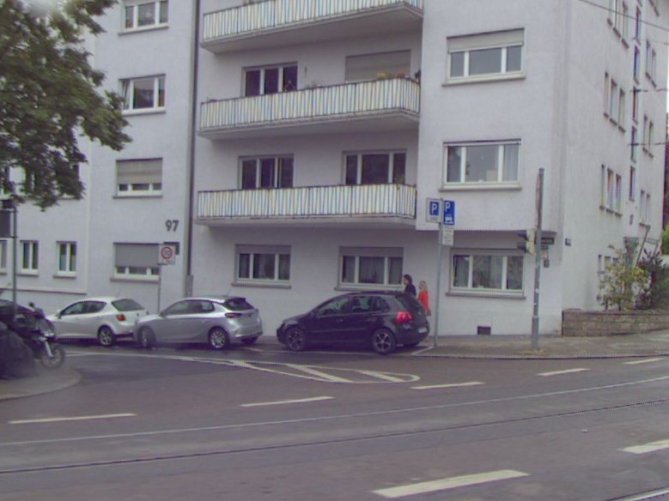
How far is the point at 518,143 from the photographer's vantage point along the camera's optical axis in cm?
2262

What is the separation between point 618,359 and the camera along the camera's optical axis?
1658 centimetres

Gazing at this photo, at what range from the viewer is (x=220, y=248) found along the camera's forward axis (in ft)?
91.9

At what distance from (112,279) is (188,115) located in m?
6.27

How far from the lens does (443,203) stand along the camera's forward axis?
2245 centimetres

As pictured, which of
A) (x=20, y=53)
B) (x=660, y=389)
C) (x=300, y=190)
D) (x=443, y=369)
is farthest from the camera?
(x=300, y=190)

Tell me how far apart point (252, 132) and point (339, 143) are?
327cm

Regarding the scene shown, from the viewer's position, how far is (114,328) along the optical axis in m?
26.8

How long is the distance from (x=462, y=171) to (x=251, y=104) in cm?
712

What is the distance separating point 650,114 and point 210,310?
21710 mm

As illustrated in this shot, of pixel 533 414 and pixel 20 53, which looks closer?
pixel 533 414

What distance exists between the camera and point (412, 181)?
23949mm

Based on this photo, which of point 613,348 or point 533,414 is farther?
point 613,348

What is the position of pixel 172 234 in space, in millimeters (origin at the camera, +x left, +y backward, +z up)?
(5230, -27014, 497)

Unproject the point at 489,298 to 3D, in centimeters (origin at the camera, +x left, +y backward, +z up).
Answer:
(-426, -2365, -126)

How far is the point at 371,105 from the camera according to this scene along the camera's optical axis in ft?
77.7

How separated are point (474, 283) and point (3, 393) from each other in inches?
600

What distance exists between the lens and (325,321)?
2199cm

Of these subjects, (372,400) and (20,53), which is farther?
(20,53)

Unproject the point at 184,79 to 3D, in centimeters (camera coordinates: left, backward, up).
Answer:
(512, -2860, 558)

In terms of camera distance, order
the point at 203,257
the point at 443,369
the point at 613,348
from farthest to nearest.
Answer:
the point at 203,257 > the point at 613,348 > the point at 443,369

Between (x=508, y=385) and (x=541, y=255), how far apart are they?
11.2 metres

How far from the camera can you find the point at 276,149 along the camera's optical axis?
27.2 meters
